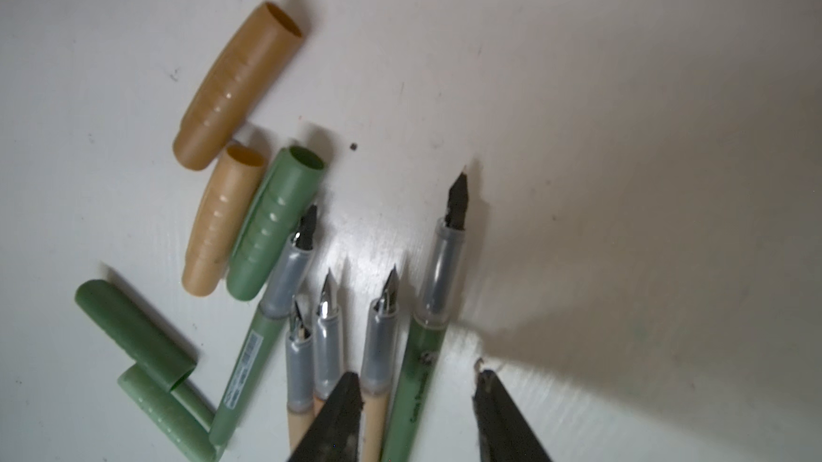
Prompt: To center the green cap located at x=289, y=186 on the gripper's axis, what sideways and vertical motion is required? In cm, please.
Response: 3.8 cm left and 5.0 cm up.

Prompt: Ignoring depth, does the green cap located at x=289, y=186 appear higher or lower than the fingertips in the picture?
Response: Higher.

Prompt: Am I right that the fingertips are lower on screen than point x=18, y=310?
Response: Yes.

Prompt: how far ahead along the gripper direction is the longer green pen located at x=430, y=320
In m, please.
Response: 0.012 m.

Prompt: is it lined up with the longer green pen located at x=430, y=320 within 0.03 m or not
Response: Yes.

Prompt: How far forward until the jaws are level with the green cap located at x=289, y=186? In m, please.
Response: 0.027 m.

